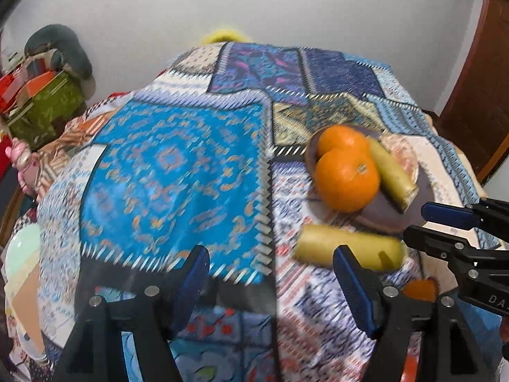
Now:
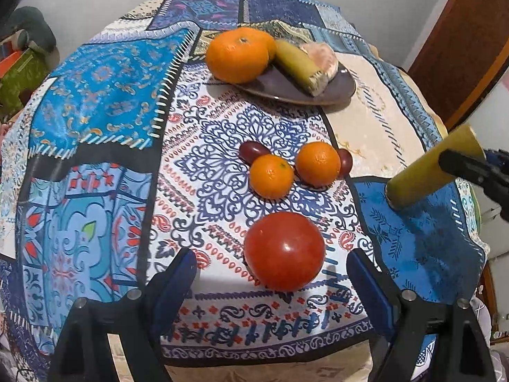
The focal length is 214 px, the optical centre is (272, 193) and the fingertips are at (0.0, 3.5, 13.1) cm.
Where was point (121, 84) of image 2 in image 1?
[201, 185]
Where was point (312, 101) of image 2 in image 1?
[404, 221]
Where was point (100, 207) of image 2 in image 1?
[219, 354]
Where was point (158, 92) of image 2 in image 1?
[254, 209]
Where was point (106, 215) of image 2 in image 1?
[231, 364]
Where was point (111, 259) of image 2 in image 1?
out of view
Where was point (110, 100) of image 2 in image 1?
[193, 210]
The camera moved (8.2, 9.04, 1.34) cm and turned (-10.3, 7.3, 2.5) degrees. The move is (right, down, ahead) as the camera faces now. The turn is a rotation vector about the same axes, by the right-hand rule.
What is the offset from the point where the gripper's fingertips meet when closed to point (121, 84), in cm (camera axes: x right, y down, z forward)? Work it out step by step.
Match in image 1: (201, 185)
Lens distortion: too large to triangulate
Depth by eye: about 19.0 cm
Right of the camera: about -18.6 cm
Down from the camera: about -13.4 cm
From the fingertips = (right, down, depth) - fingertips = (-18.6, -13.4, 19.0) - (0.0, 3.5, 13.1) = (-18.6, -16.9, 5.9) cm
Between the fingers? no
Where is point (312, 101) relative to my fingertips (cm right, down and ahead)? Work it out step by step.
Match in image 1: (404, 221)
Lens distortion: too large to triangulate
Depth by eye: about 20.5 cm
Right of the camera: about 4.2 cm
Down from the camera: about -9.4 cm
From the fingertips = (right, down, depth) - fingertips = (4.2, -9.4, 20.5) - (0.0, 3.5, 13.1) = (4.2, -12.9, 7.4) cm
Between the fingers? no
